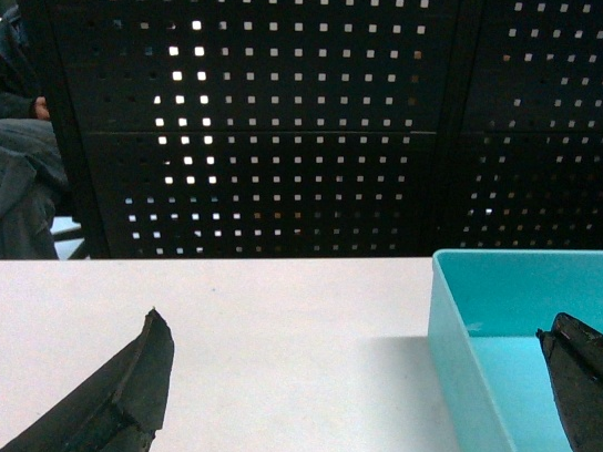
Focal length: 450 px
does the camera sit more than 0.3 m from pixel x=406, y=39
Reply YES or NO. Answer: YES
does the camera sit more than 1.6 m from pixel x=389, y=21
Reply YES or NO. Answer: NO
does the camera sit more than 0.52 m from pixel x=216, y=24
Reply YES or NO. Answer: YES
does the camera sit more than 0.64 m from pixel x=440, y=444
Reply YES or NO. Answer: NO
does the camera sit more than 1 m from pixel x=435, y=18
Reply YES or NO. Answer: NO
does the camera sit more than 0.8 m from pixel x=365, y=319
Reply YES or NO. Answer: NO
